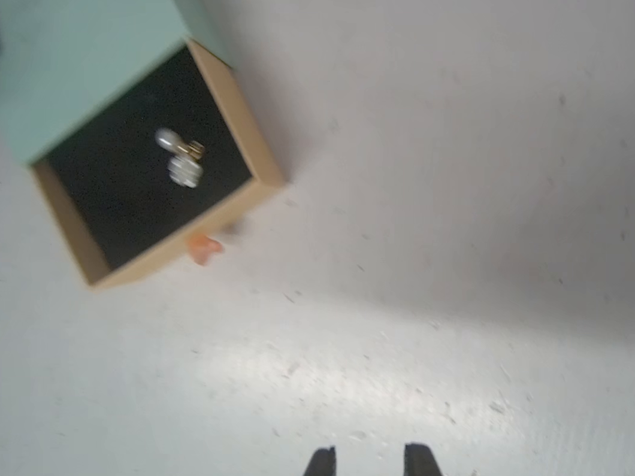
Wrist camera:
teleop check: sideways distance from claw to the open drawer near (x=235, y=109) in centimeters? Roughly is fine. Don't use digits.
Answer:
Left: four centimetres
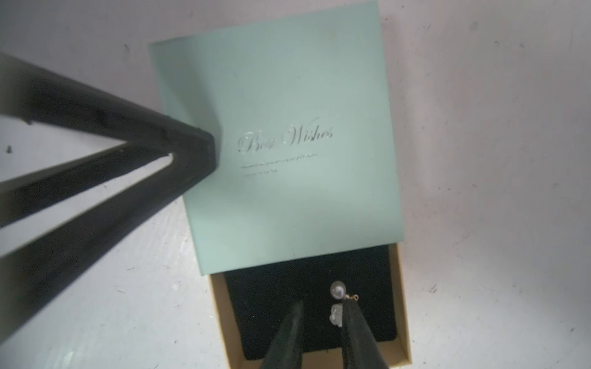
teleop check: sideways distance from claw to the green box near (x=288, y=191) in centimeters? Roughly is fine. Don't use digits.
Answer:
Left: one centimetre
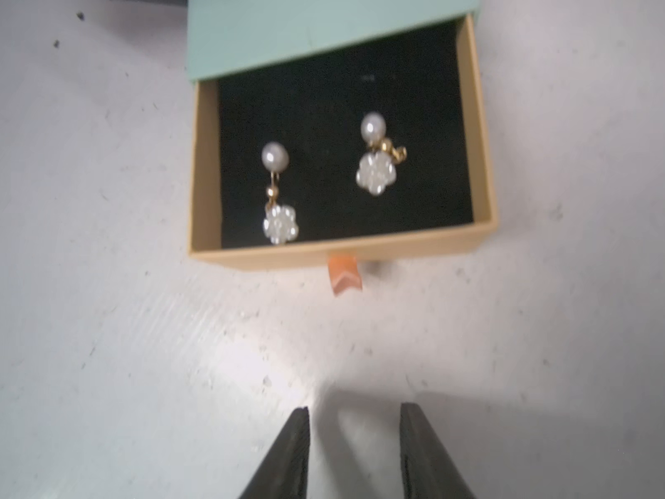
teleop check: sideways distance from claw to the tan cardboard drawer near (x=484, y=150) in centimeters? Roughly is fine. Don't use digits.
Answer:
Right: four centimetres
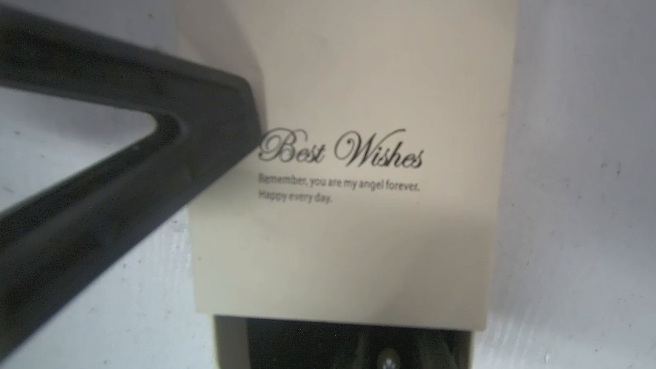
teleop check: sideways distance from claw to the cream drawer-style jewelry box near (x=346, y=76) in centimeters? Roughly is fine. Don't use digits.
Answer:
Left: one centimetre
